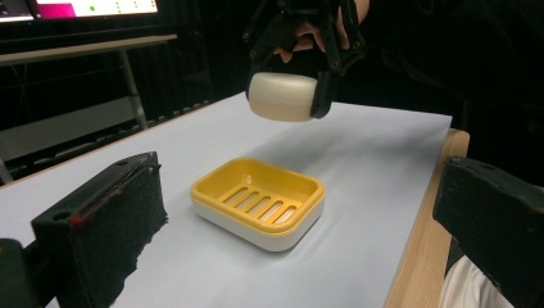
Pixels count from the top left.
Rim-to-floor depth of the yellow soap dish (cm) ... 2.7 centimeters
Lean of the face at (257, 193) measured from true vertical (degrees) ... 82°
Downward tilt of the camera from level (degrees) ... 27°
